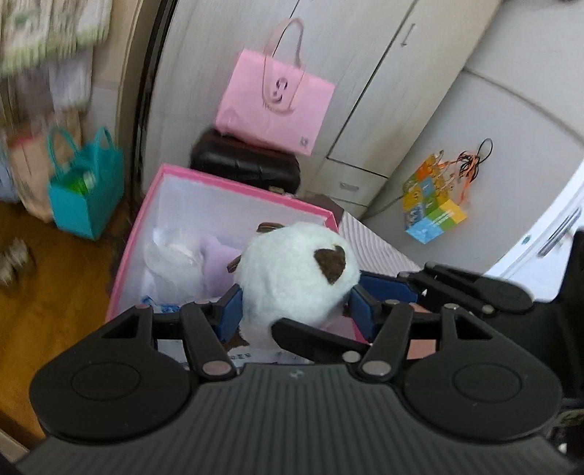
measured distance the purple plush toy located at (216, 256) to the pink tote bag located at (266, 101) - 0.601 m
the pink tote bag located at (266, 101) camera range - 0.749 m
